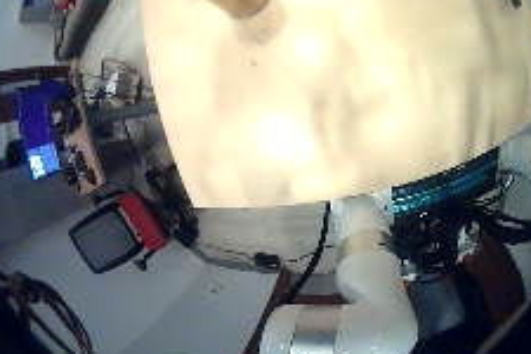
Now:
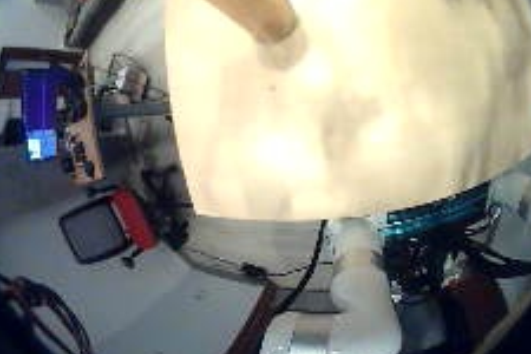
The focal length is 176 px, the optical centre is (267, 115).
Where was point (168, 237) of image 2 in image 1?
[178, 234]
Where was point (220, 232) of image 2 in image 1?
[229, 224]
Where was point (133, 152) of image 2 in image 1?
[135, 154]
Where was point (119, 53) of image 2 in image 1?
[108, 58]
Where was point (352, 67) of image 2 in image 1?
[338, 34]
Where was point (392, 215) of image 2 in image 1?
[398, 190]
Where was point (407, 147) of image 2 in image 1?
[406, 115]
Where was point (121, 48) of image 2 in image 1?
[110, 53]
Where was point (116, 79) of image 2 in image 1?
[108, 83]
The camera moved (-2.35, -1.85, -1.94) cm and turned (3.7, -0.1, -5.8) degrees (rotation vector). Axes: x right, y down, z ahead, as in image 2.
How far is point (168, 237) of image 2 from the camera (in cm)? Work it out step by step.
Same point in image 1: (178, 234)
Lens distortion: too large to triangulate
Estimated depth ~ 141.7 cm
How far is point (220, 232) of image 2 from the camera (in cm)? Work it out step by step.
Same point in image 1: (229, 224)
Lens distortion: too large to triangulate
Estimated depth ~ 129.8 cm
